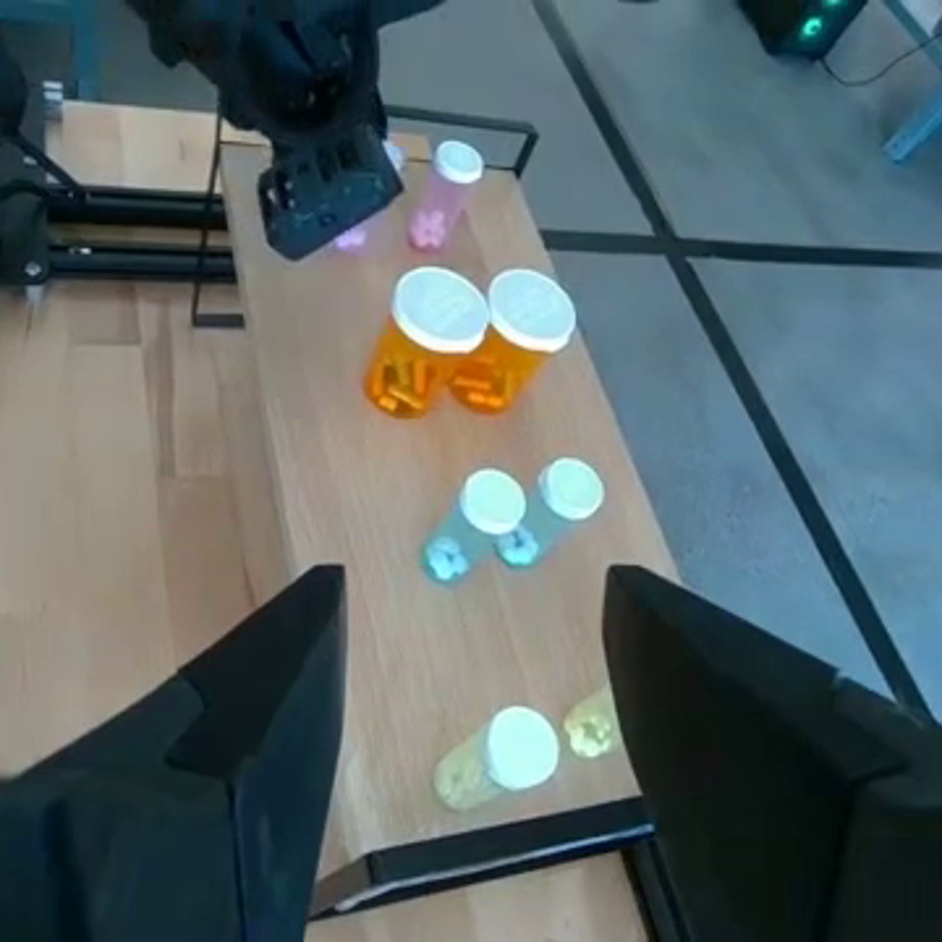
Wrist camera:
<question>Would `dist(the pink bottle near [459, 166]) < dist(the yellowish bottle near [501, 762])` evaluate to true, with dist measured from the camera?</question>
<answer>No</answer>
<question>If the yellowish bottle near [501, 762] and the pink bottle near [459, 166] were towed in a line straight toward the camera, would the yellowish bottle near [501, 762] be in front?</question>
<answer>Yes</answer>
